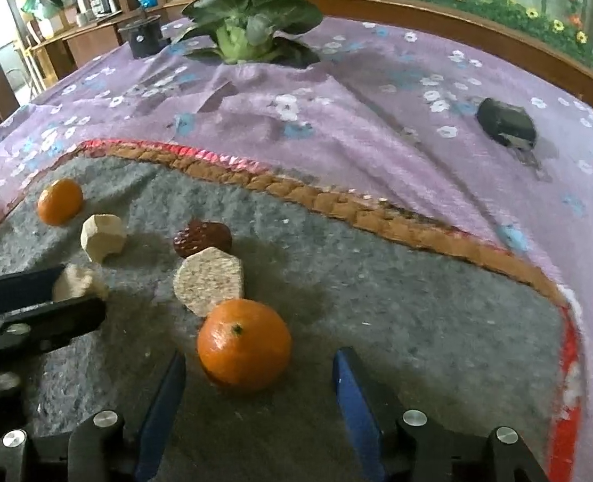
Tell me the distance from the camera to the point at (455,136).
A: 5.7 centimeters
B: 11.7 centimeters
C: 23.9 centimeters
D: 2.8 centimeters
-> C
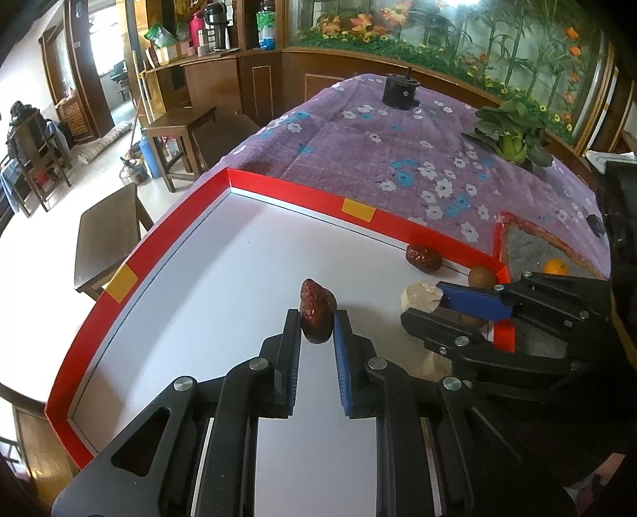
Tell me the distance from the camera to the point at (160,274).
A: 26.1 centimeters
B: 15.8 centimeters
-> B
